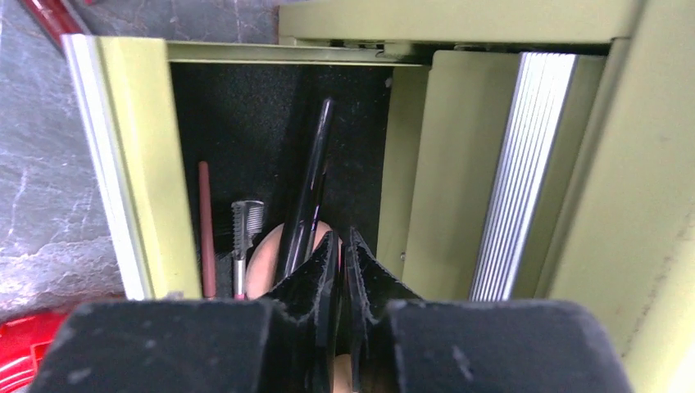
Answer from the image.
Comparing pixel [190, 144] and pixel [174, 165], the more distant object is pixel [190, 144].
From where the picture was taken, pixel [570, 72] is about 8 centimeters away.
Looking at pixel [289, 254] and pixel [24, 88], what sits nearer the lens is pixel [24, 88].
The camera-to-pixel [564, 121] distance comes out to 8 centimeters.
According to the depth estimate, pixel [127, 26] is 14 centimeters from the camera.
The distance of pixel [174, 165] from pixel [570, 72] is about 10 centimeters.
